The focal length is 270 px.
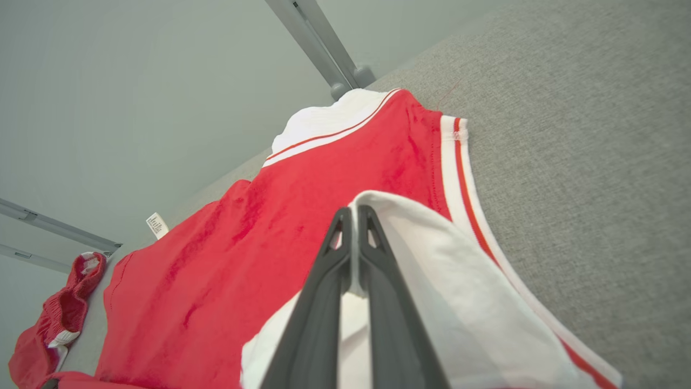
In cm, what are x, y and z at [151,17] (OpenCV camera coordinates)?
(-33.3, -30.3, 43.8)

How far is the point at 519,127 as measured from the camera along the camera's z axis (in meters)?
0.157

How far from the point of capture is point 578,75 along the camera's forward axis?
15.4cm

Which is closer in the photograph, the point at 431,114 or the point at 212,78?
the point at 431,114

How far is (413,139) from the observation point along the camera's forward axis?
18.5 centimetres

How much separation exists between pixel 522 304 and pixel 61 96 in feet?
2.599

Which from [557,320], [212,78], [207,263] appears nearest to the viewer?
[557,320]

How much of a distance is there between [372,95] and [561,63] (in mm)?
149

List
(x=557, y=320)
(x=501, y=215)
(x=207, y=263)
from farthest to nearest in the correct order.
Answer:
(x=207, y=263), (x=501, y=215), (x=557, y=320)

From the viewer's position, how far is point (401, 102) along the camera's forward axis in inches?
8.36

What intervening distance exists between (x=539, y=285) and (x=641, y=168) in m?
0.071

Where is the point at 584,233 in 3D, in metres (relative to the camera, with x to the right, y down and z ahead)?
(0.105, 0.017, 0.113)

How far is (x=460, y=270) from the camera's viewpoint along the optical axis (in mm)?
119

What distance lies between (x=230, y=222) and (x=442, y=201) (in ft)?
0.647

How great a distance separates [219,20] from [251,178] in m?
0.345

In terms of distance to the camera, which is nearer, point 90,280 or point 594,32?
point 594,32

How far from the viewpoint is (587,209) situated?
0.117 meters

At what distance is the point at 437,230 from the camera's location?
12.8 cm

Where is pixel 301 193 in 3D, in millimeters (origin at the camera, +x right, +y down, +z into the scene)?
(-36, -1, 219)

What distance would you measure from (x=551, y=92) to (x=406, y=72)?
0.131 m

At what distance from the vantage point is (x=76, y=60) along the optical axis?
1.514 feet

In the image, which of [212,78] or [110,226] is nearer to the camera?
[212,78]

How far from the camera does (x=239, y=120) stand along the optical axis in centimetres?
60.9
